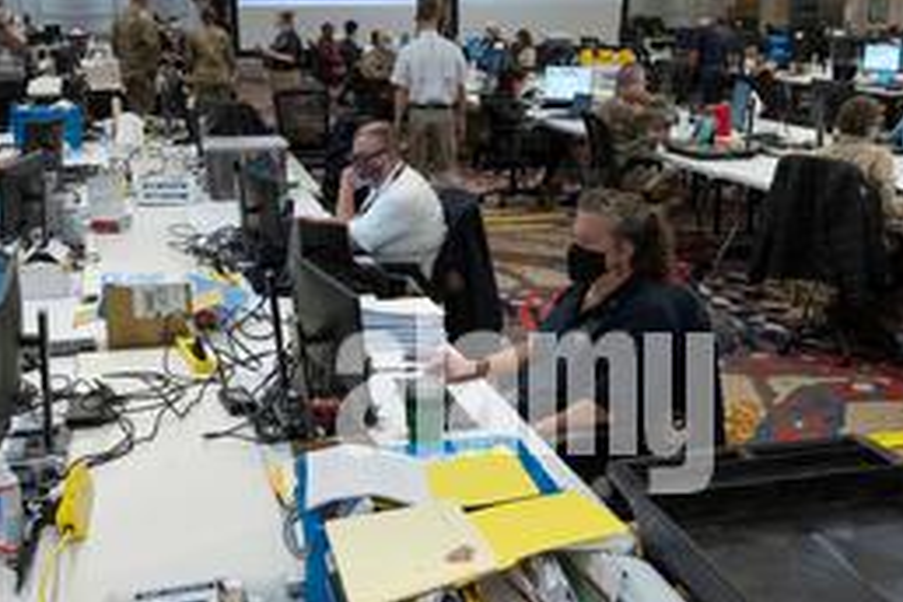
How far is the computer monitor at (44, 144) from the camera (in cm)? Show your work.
Opposite edges: (50, 120), (50, 169)
True size ≈ 25.6 cm
Apparent size = 169 − 120 = 49 px
Focal length ≈ 1250 px
Depth = focal length × true size / apparent size = 1250 × 25.6 / 49 = 653.1 cm
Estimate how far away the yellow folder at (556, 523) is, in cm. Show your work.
Opposite edges: (482, 539), (611, 510)
True size ≈ 19.5 cm
Apparent size = √((611 − 482)² + (539 − 510)²) = 132 px
Depth = focal length × true size / apparent size = 1250 × 19.5 / 132 = 184.7 cm
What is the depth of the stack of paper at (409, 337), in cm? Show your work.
Opposite edges: (361, 332), (446, 332)
True size ≈ 21.1 cm
Apparent size = 446 − 361 = 85 px
Depth = focal length × true size / apparent size = 1250 × 21.1 / 85 = 310.3 cm
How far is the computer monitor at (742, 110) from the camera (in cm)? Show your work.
Opposite edges: (742, 80), (742, 133)
True size ≈ 35.5 cm
Apparent size = 133 − 80 = 53 px
Depth = focal length × true size / apparent size = 1250 × 35.5 / 53 = 837.3 cm
